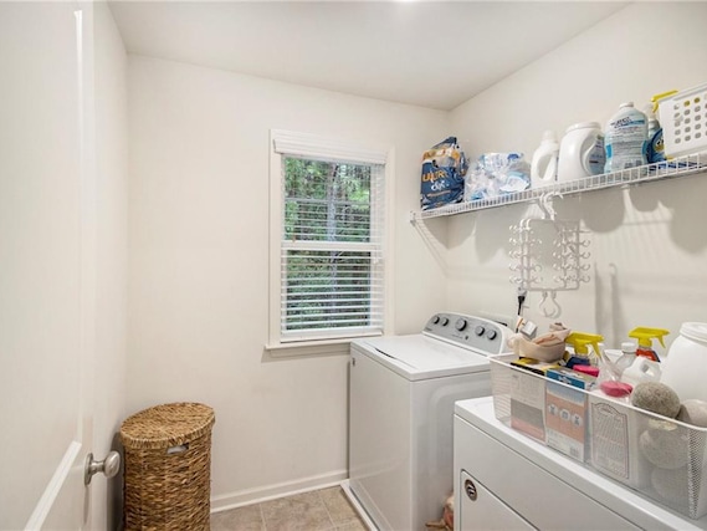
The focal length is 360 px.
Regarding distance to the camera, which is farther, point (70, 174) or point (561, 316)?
point (561, 316)

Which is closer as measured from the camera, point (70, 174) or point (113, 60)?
point (70, 174)

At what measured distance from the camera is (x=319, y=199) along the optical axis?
2304 millimetres

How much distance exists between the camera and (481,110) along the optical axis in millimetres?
2355

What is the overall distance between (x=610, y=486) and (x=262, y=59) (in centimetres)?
223

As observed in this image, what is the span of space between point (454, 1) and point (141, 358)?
2.26 meters

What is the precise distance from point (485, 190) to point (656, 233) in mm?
784

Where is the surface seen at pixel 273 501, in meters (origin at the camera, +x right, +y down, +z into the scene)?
(-0.48, 1.40, 2.13)

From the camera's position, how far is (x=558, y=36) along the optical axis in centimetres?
179

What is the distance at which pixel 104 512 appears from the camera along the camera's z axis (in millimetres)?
1514

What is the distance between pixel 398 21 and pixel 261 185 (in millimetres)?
1093

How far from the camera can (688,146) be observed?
1144 millimetres

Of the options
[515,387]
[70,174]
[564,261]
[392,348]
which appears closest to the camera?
[70,174]

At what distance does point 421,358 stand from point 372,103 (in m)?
1.66

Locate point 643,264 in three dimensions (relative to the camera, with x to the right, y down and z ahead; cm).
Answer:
(117, -1, 151)

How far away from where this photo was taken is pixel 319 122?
226 centimetres

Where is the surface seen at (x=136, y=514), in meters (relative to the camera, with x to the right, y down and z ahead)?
(-0.96, 1.10, 1.56)

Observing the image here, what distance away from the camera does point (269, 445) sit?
215 cm

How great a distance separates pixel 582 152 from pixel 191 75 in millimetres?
1975

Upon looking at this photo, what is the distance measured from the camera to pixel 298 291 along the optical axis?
225cm

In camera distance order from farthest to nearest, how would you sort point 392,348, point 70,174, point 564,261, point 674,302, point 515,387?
point 392,348, point 564,261, point 674,302, point 515,387, point 70,174

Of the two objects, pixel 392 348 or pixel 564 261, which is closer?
pixel 564 261

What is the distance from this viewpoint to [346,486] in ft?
7.43
